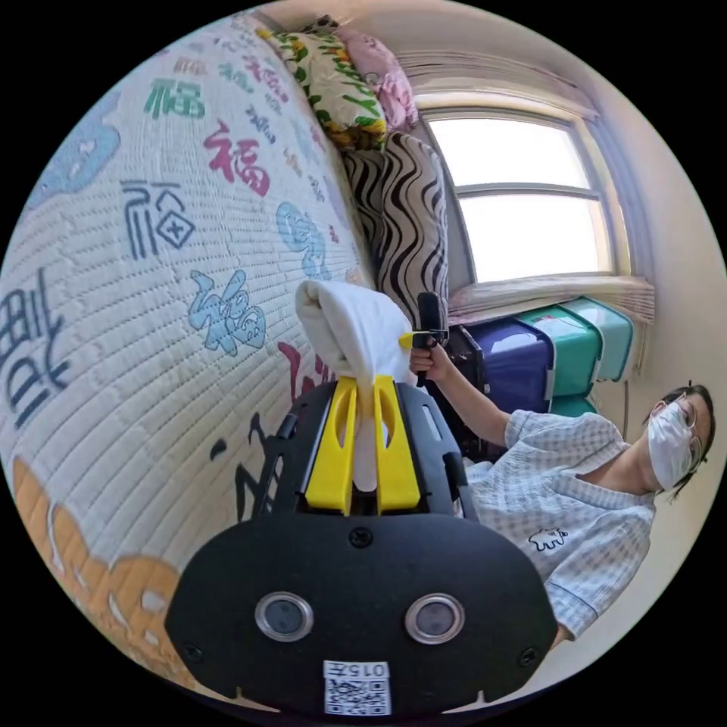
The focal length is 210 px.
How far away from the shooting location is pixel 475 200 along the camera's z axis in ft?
3.630

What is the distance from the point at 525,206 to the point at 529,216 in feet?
0.277

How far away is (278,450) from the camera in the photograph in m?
0.075

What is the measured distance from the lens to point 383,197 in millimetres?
688

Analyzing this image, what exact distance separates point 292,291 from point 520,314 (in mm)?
1240

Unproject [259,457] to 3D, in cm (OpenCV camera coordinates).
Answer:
(-9.6, 7.7, 16.4)

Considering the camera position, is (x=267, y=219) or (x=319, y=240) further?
(x=319, y=240)

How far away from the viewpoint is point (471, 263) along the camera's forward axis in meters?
1.128

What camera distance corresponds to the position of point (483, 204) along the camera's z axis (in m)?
1.106

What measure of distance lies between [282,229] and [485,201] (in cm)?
163.7

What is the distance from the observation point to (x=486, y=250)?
122.7cm

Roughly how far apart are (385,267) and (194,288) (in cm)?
73.7

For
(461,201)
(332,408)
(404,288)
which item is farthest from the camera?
(461,201)

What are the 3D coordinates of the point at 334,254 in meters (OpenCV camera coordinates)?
(-0.072, -0.244, 0.411)

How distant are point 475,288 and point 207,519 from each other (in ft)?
4.617

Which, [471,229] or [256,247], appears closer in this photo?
[256,247]

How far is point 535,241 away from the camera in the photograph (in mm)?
1133

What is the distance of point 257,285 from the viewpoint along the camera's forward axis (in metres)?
0.195

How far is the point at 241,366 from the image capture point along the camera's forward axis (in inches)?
6.55

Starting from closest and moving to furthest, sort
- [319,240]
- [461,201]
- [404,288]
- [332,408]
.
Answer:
[332,408] < [319,240] < [404,288] < [461,201]

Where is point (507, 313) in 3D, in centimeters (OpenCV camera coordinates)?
(76.4, -31.1, 100.1)

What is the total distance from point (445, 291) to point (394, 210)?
0.397m

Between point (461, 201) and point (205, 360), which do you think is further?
point (461, 201)
